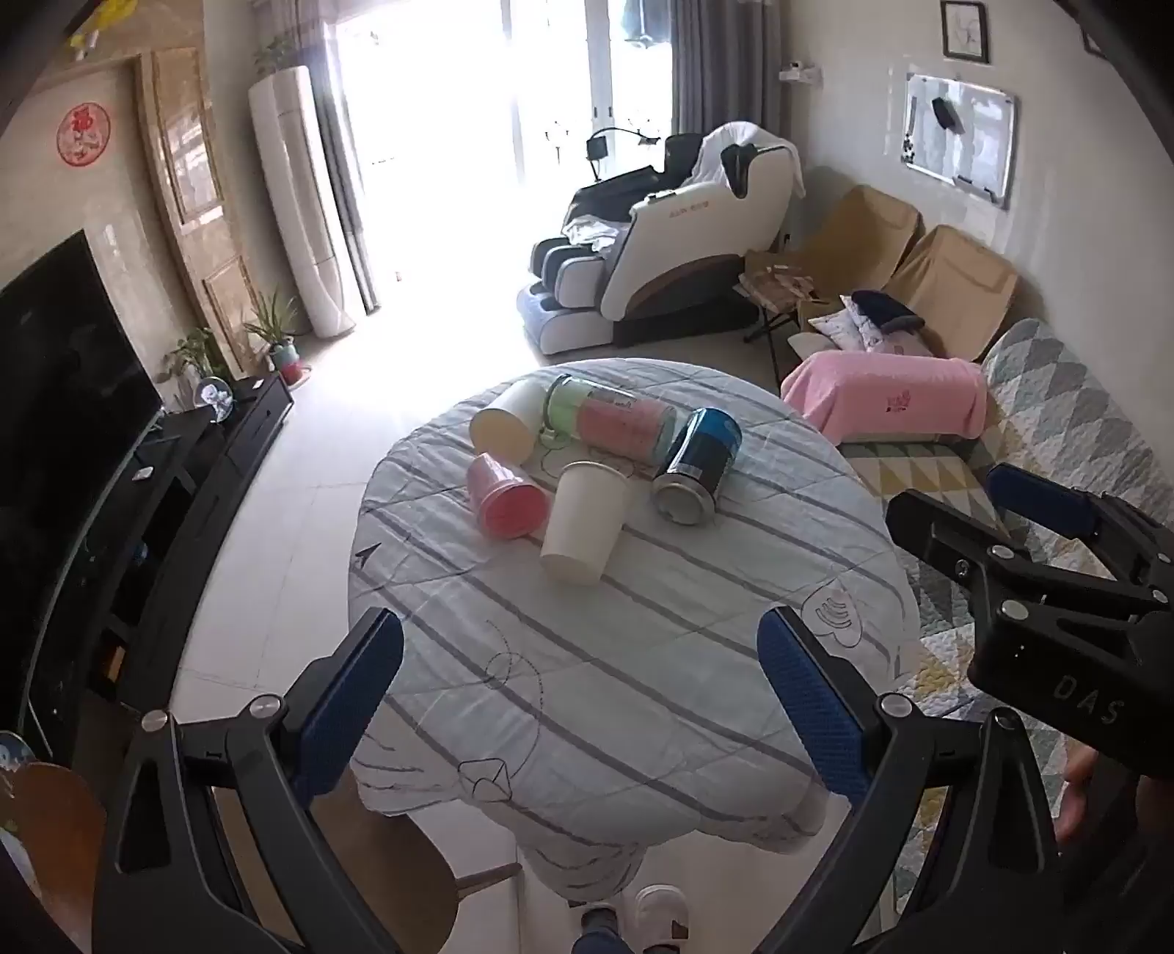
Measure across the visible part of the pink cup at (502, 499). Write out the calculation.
Physical span ≈ 6.1 cm
Opposite edges: (483, 532), (518, 475)
Apparent span = √((518 - 483)² + (532 - 475)²) = 67 px
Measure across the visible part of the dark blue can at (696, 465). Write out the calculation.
Physical span ≈ 5.7 cm
Opposite edges: (667, 454), (725, 476)
Apparent span = √((725 - 667)² + (476 - 454)²) = 62 px
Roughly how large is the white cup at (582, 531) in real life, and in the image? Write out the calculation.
Physical span ≈ 10.2 cm
Opposite edges: (569, 582), (601, 463)
Apparent span = √((601 - 569)² + (582 - 463)²) = 123 px
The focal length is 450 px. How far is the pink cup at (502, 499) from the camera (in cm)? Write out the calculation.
Distance = focal length · physical span / apparent span = 450 · 6.1 / 67 = 41.0 cm
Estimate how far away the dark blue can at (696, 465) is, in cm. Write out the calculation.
Distance = focal length · physical span / apparent span = 450 · 5.7 / 62 = 41.4 cm
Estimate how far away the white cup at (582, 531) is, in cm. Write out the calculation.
Distance = focal length · physical span / apparent span = 450 · 10.2 / 123 = 37.3 cm
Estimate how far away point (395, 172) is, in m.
2.23
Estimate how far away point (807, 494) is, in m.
0.43
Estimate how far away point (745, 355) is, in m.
1.92
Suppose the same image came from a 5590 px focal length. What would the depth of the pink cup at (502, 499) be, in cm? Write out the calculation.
Distance = focal length · physical span / apparent span = 5590 · 6.1 / 67 = 508.9 cm
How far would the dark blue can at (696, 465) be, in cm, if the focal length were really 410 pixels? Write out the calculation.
Distance = focal length · physical span / apparent span = 410 · 5.7 / 62 = 37.7 cm
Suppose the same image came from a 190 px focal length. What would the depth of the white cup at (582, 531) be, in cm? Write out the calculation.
Distance = focal length · physical span / apparent span = 190 · 10.2 / 123 = 15.8 cm
